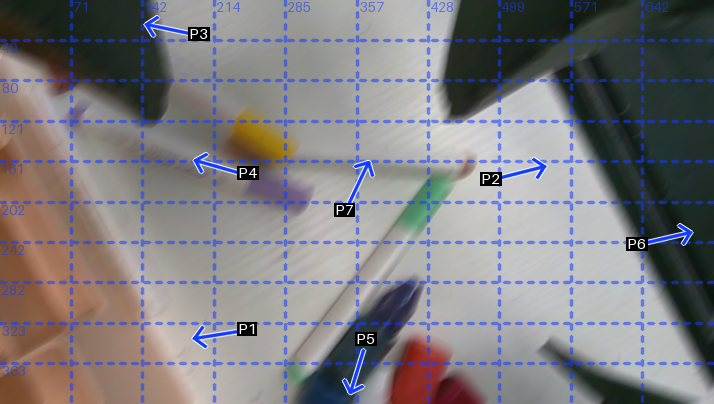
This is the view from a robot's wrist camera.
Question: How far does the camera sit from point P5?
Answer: About 25.8 cm from the camera.

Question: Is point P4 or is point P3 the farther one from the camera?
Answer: Point P4 is the farther one.

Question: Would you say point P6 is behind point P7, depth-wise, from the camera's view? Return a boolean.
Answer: True

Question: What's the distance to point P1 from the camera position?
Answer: The camera is 26.0 cm from point P1.

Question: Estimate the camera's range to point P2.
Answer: It's 29.2 cm away.

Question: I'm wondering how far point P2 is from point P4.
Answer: My estimate is 18.1 cm.

